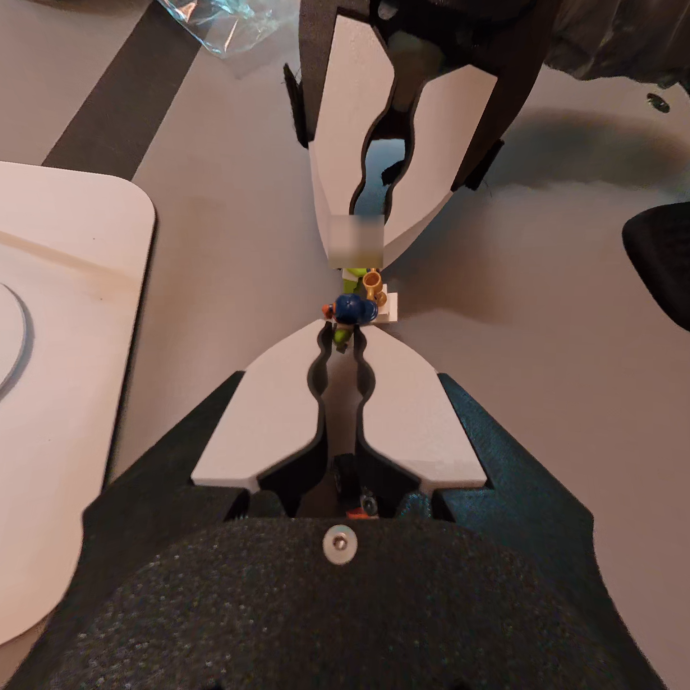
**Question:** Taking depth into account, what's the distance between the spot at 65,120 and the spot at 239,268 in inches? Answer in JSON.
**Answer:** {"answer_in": 6}

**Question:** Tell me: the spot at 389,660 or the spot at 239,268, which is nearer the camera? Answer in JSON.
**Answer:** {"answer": "spot at 389,660"}

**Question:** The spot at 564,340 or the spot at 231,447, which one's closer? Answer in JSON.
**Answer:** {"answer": "spot at 231,447"}

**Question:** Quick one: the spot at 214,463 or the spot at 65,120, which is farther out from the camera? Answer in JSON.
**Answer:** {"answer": "spot at 65,120"}

